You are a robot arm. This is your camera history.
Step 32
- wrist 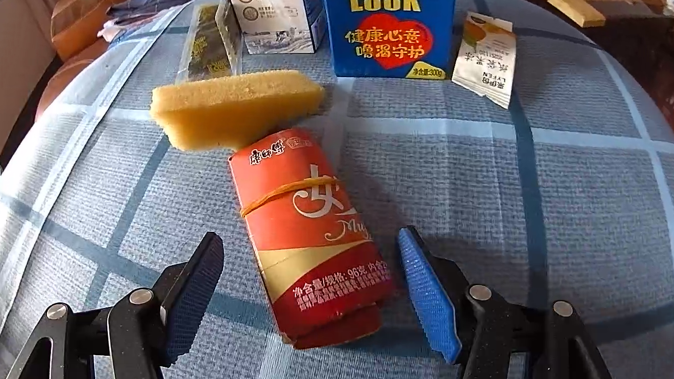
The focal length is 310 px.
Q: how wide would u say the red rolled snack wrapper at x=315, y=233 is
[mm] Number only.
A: 42
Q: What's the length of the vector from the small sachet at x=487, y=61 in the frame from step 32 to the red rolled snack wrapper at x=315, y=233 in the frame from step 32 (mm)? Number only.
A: 140
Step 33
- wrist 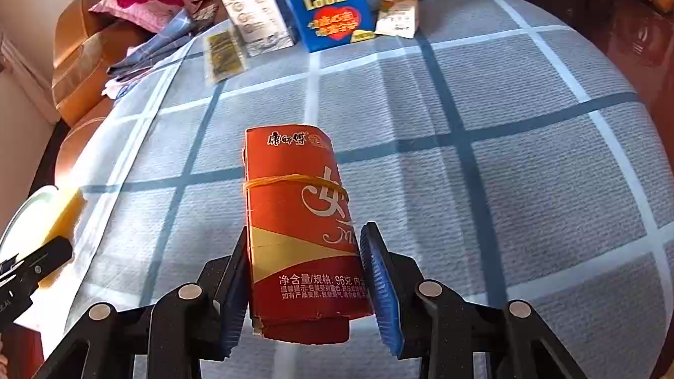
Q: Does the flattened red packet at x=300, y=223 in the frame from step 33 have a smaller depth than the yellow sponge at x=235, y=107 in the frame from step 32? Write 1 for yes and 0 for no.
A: 1
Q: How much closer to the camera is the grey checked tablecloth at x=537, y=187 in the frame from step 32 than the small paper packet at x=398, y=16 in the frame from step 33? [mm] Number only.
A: 151
